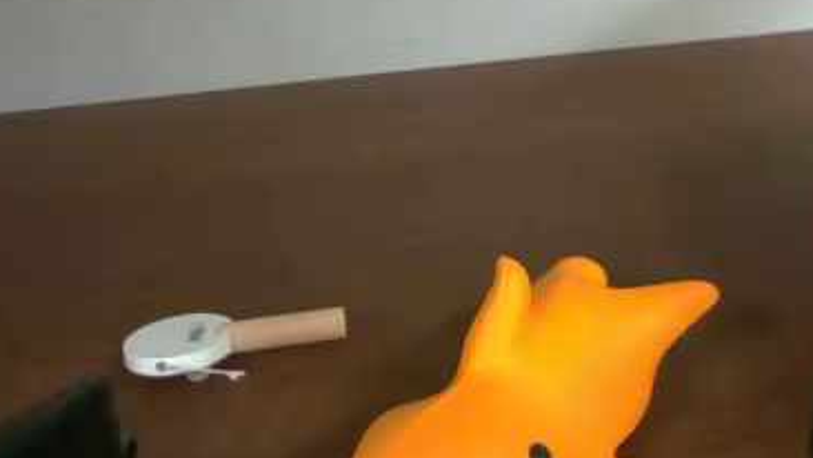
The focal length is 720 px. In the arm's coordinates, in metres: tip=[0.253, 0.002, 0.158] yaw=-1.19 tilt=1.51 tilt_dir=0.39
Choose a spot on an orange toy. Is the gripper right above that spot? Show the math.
Orange toy: at (483, 456)
Spot straight below the gripper: below the picture
Gap right in the picture ≈ -0.006 m
Gap up in the picture ≈ 0.076 m
Picture right, in the arm's axes = (cos(yaw), sin(yaw)) = (cos(-1.19), sin(-1.19)) = (0.372, -0.928)
Picture up, in the arm's axes = (-sin(yaw), cos(yaw)) = (0.928, 0.372)
Move = gap right × picture right + gap up × picture up = -0.006 × (0.372, -0.928) + 0.076 × (0.928, 0.372) = (0.068, 0.034) m
New position = tip + move = (0.253, 0.002) + (0.068, 0.034) = (0.321, 0.036) m
Distance to move = √(0.068² + 0.034²) = 0.076 m
Lined up (within 0.02 m)? 0.076 ≥ 0.02, so no
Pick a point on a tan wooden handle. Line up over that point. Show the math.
Tan wooden handle: at (305, 327)
Spot straight below the gripper: below the picture
Gap right in the picture ≈ -0.094 m
Gap up in the picture ≈ 0.190 m
Picture right, in the arm's axes = (cos(yaw), sin(yaw)) = (cos(-1.19), sin(-1.19)) = (0.372, -0.928)
Picture up, in the arm's axes = (-sin(yaw), cos(yaw)) = (0.928, 0.372)
Move = gap right × picture right + gap up × picture up = -0.094 × (0.372, -0.928) + 0.190 × (0.928, 0.372) = (0.141, 0.158) m
New position = tip + move = (0.253, 0.002) + (0.141, 0.158) = (0.394, 0.160) m
Distance to move = √(0.141² + 0.158²) = 0.212 m
Lined up to begin with (within 0.02 m)? 0.212 ≥ 0.02, so no
